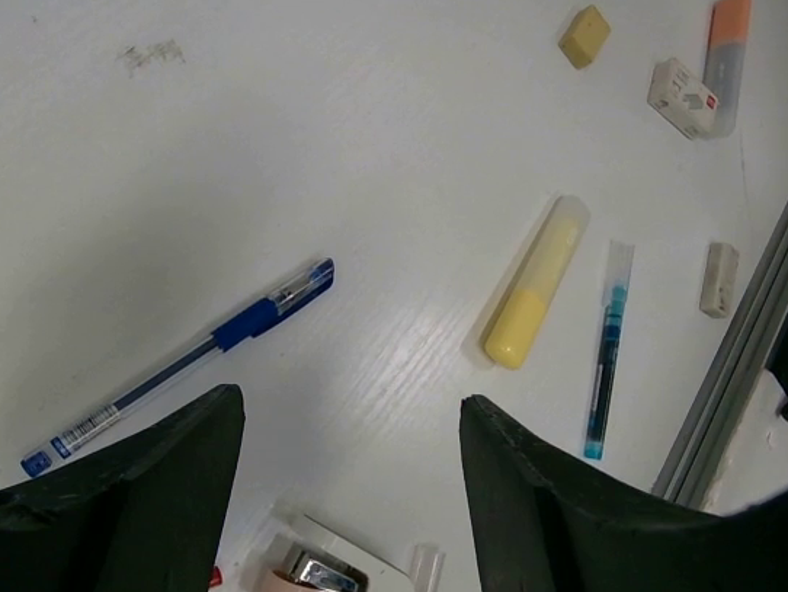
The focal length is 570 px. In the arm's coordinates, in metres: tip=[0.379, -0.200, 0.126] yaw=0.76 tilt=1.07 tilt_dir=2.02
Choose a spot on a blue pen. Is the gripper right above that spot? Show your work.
Blue pen: at (183, 365)
Spot straight below the gripper: (233, 402)
Error right in the image ~ -0.023 m
Error up in the image ~ 0.015 m
Image right, in the arm's axes = (cos(yaw), sin(yaw)) = (cos(0.76), sin(0.76)) = (0.725, 0.689)
Image up, in the arm's axes = (-sin(yaw), cos(yaw)) = (-0.689, 0.725)
Move = error right * image right + error up * image up = -0.023 * (0.725, 0.689) + 0.015 * (-0.689, 0.725) = (-0.027, -0.005) m
Target = tip + move = (0.379, -0.200) + (-0.027, -0.005) = (0.352, -0.205) m
Distance to move = sqrt((-0.027)**2 + (-0.005)**2) = 0.027 m
Lined up (within 0.02 m)? 0.027 >= 0.02, so no
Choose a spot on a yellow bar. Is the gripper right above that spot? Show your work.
Yellow bar: at (534, 282)
Spot straight below the gripper: (233, 402)
Error right in the image ~ 0.163 m
Error up in the image ~ 0.067 m
Image right, in the arm's axes = (cos(yaw), sin(yaw)) = (cos(0.76), sin(0.76)) = (0.725, 0.689)
Image up, in the arm's axes = (-sin(yaw), cos(yaw)) = (-0.689, 0.725)
Move = error right * image right + error up * image up = 0.163 * (0.725, 0.689) + 0.067 * (-0.689, 0.725) = (0.072, 0.161) m
Target = tip + move = (0.379, -0.200) + (0.072, 0.161) = (0.451, -0.039) m
Distance to move = sqrt(0.072**2 + 0.161**2) = 0.176 m
Lined up (within 0.02 m)? 0.176 >= 0.02, so no
